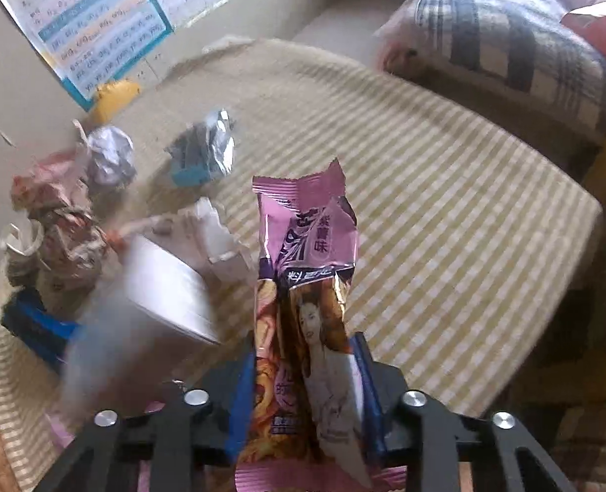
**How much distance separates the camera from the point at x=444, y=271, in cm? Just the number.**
15.2

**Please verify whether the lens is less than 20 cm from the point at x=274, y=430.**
yep

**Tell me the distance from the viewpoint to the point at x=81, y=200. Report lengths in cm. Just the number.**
19.8

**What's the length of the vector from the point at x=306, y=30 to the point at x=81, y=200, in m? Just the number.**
1.597

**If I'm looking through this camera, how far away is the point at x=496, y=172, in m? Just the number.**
0.173

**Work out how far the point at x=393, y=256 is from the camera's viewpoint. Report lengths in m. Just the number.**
0.164

